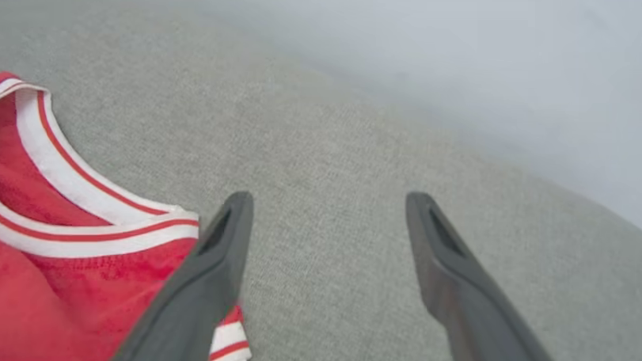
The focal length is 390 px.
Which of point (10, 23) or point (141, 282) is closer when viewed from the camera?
point (141, 282)

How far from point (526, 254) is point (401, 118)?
146mm

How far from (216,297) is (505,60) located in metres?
0.44

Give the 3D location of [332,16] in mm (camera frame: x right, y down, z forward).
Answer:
(14, -203, 474)

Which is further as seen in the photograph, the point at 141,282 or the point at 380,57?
the point at 380,57

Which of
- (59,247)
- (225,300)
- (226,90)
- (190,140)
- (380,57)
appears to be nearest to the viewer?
(225,300)

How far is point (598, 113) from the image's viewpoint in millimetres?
416

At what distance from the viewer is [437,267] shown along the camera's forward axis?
8.1 cm

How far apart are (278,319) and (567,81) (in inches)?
15.59

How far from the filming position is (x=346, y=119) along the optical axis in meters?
0.31

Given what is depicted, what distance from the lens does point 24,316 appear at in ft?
0.51

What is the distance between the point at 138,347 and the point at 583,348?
27.1 centimetres

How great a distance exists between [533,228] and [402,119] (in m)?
0.13

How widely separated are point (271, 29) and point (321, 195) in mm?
352

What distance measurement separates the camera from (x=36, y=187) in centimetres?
21.5

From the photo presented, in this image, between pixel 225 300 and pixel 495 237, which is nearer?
pixel 225 300

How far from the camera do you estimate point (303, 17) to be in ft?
1.62

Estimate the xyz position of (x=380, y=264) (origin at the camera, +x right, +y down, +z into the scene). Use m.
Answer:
(0.036, 0.051, 0.236)

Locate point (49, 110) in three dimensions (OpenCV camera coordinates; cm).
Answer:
(-17.6, -4.6, 24.7)

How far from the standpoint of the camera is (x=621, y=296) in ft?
0.88

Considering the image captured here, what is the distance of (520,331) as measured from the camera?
0.07m

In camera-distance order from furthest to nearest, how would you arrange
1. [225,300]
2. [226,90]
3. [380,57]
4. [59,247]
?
[380,57] → [226,90] → [59,247] → [225,300]

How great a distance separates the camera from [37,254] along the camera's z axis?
0.19 metres
